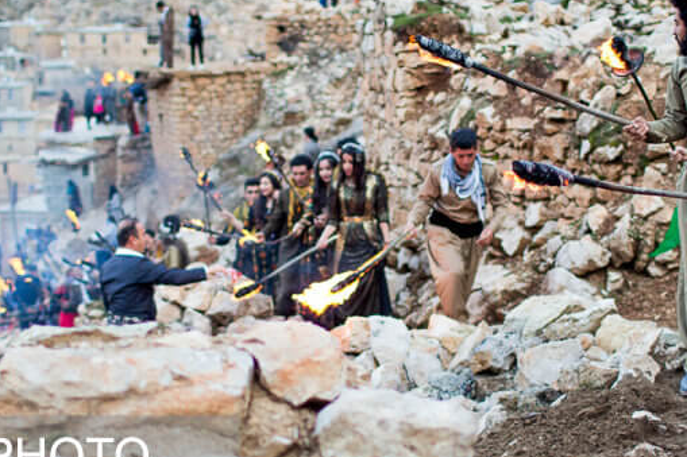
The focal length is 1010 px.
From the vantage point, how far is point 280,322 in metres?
3.39

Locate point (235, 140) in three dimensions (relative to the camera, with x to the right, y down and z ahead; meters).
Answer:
(-2.37, -1.95, 22.81)

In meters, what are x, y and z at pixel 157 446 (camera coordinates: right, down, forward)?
(-0.51, 0.60, 2.86)

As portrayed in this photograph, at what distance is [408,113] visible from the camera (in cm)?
967

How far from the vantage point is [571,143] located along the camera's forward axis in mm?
7913

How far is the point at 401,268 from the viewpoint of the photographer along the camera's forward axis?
9.26 m

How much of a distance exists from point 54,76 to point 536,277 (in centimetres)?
3552

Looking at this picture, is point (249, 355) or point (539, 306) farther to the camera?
point (539, 306)

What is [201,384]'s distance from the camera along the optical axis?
2.97 m

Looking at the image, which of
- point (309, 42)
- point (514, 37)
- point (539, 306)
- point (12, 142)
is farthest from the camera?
point (12, 142)

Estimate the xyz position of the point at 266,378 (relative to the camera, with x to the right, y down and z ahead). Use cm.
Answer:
(-23, 45, 310)

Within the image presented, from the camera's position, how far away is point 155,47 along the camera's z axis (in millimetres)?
40302

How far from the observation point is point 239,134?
22.9 m

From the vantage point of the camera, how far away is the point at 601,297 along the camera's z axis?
22.2ft

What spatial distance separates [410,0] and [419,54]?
1050mm

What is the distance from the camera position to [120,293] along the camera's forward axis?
20.3 ft

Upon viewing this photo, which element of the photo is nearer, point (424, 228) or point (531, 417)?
point (531, 417)

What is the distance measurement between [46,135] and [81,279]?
1891 cm

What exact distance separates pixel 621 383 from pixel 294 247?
178 inches

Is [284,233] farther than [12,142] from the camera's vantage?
No

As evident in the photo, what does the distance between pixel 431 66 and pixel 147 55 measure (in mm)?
32011

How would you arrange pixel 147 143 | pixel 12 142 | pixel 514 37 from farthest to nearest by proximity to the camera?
pixel 12 142, pixel 147 143, pixel 514 37

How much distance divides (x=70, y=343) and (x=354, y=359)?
11.3 feet
